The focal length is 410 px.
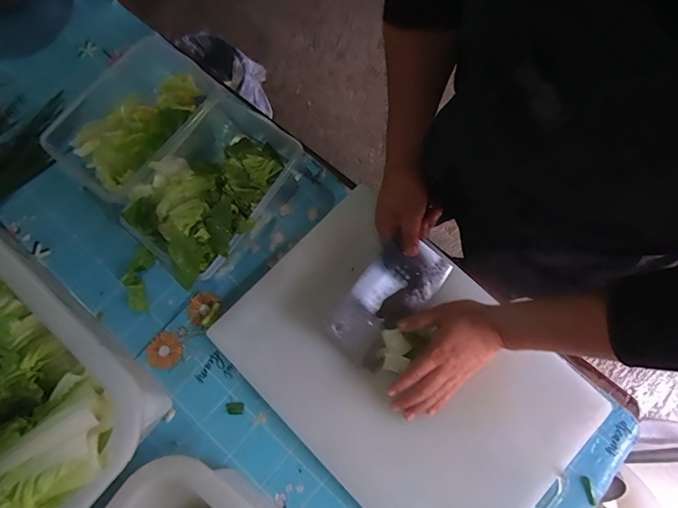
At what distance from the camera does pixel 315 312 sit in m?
0.582

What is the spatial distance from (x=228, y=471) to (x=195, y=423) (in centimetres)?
8.0

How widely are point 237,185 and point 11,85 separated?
0.461 m

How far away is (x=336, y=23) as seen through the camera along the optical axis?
1658 mm

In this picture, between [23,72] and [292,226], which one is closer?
[292,226]

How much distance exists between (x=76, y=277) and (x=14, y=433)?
0.289 m

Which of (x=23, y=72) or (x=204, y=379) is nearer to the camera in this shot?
(x=204, y=379)

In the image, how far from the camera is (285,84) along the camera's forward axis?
63.74 inches

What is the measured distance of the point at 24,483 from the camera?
0.391 meters

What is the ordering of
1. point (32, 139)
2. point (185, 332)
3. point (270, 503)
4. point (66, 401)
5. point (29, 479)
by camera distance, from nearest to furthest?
point (29, 479), point (66, 401), point (270, 503), point (185, 332), point (32, 139)

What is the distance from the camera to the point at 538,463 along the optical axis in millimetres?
553

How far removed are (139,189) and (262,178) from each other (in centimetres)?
17.0

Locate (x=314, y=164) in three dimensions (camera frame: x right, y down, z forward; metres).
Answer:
(-0.039, -0.144, 0.665)

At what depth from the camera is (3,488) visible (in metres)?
0.387

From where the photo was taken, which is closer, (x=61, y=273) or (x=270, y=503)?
(x=270, y=503)

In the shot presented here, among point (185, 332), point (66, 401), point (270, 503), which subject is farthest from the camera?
point (185, 332)

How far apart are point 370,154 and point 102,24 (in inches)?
37.29

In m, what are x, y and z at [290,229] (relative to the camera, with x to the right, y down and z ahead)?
(-0.074, -0.038, 0.649)

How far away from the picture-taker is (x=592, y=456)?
54.2cm

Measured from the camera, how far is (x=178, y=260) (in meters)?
0.562

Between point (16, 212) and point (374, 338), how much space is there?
2.028ft

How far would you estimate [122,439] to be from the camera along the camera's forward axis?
43.5 centimetres

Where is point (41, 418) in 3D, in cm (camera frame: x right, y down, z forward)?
(-31.2, 17.3, 45.4)
